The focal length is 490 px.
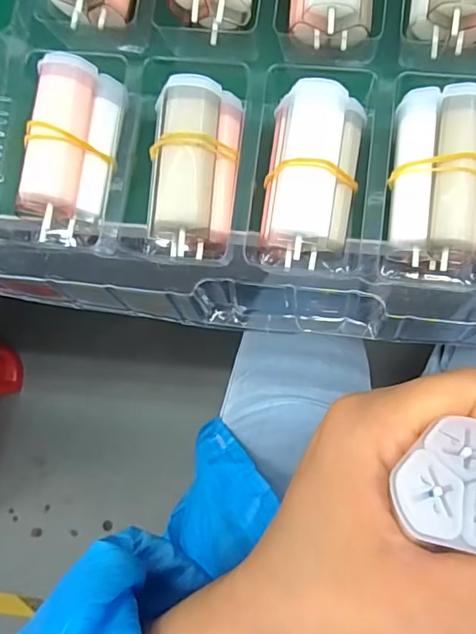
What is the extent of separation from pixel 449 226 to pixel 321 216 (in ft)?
0.16

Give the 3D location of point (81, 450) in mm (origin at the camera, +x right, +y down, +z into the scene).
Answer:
(-290, 251, 967)

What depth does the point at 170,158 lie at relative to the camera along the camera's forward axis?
199 millimetres

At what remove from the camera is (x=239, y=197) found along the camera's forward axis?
211 mm

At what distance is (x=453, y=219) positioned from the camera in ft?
0.58

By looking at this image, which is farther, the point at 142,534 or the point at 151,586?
the point at 142,534

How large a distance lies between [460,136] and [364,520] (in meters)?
0.14

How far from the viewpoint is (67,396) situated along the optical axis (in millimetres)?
977

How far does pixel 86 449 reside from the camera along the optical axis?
3.177 feet

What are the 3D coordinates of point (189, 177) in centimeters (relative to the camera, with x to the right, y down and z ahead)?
(-1.8, -5.5, 19.7)

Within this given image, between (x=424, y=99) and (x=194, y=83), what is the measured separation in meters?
0.09

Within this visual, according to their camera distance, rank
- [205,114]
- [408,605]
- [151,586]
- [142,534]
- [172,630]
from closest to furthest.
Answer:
[408,605] → [172,630] → [205,114] → [151,586] → [142,534]

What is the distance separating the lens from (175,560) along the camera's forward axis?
26.1cm

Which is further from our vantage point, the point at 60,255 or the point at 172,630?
the point at 60,255

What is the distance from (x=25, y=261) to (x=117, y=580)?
13.5 centimetres

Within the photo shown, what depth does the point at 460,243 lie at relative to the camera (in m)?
0.18

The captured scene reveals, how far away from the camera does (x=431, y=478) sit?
13.2 centimetres

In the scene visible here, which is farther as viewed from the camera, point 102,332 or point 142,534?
point 102,332

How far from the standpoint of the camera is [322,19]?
20.1 centimetres

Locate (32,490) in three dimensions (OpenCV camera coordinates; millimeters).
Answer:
(-375, 320, 962)

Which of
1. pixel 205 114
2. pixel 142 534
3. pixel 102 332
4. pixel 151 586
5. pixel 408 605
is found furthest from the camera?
pixel 102 332

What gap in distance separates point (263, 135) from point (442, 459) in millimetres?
147

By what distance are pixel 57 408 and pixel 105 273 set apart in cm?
84.5
